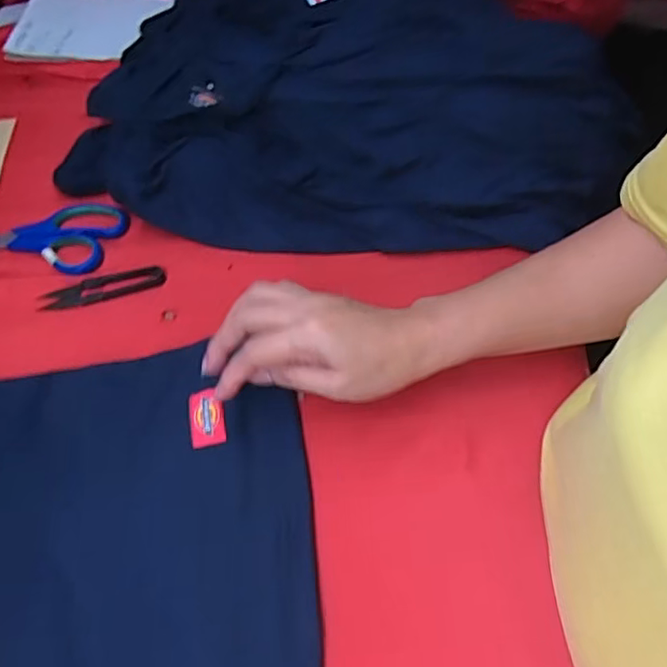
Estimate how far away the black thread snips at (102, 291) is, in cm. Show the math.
Endpoints: (40, 302), (166, 275)
True span ≈ 10.5 cm
Span in pixels = sqrt((166 - 40)^2 + (302 - 275)^2) = 129 px
Focal length ≈ 620 px
Distance = focal length * true span / span in pixels = 620 * 10.5 / 129 = 50.5 cm
